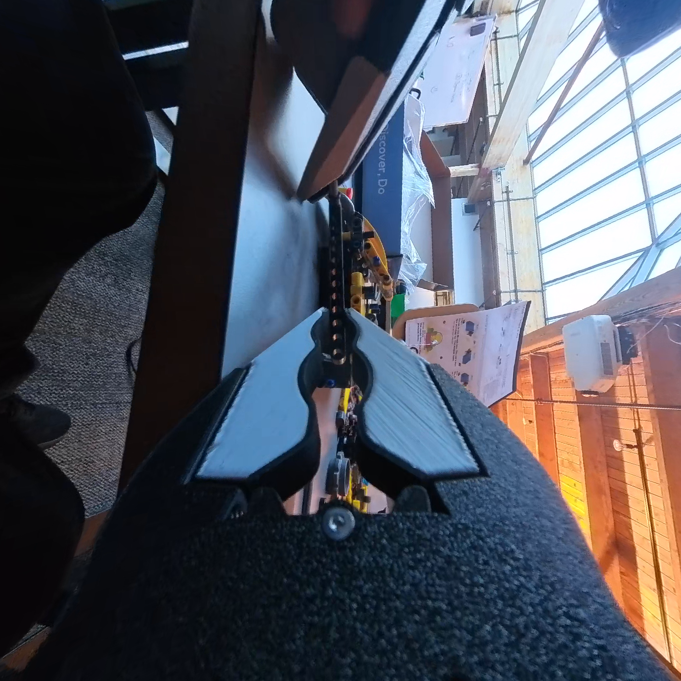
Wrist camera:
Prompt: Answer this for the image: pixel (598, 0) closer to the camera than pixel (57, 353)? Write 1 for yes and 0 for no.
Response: 1

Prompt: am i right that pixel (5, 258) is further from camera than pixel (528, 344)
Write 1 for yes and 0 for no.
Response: 0

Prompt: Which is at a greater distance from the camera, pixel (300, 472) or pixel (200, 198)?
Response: Pixel (200, 198) lies farther out.

